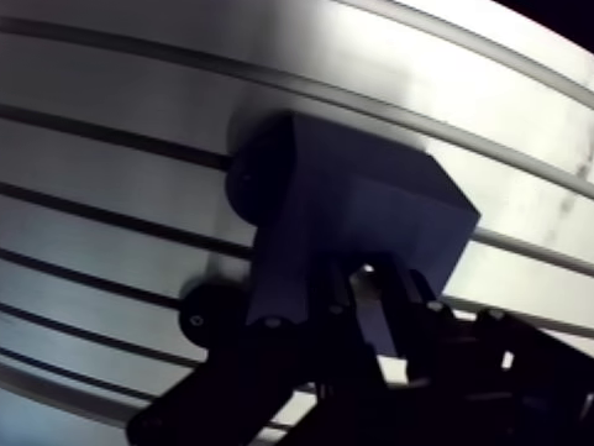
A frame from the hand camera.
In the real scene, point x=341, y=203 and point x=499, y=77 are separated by 12.1 centimeters, point to point.
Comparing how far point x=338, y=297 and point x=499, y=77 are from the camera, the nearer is point x=338, y=297.
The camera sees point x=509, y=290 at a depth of 28.5 centimeters.
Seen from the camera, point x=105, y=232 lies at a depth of 26.3 centimeters.
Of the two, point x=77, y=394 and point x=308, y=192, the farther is point x=77, y=394.
